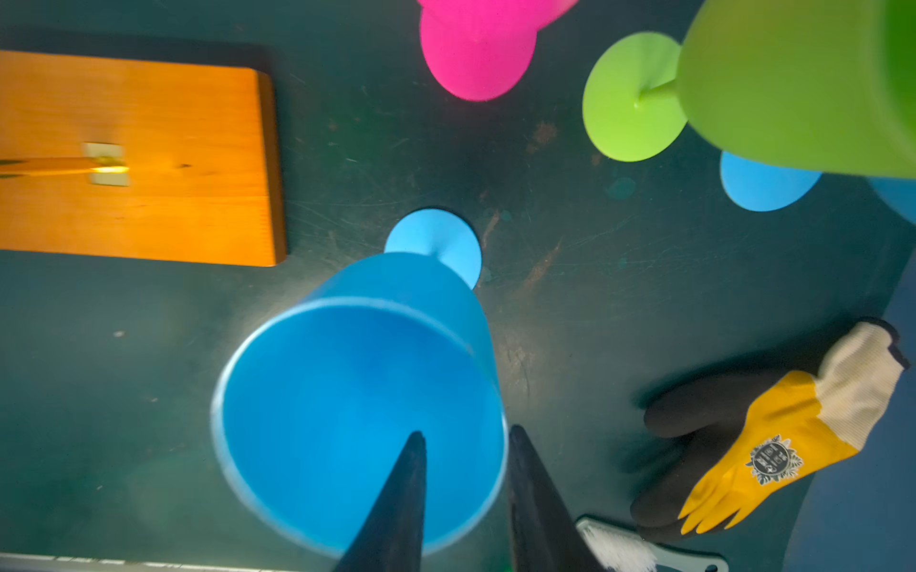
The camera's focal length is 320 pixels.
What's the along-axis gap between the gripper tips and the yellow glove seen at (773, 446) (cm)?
11.3 cm
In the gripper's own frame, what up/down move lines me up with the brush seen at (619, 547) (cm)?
Down: 27.5 cm
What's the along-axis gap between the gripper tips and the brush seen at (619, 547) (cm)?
10.3 cm
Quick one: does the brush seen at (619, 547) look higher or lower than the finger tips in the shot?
Lower
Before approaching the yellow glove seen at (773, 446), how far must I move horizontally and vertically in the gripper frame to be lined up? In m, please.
Right: 0.253 m / down: 0.150 m
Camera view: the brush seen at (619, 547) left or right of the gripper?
Right
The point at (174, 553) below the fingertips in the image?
Yes
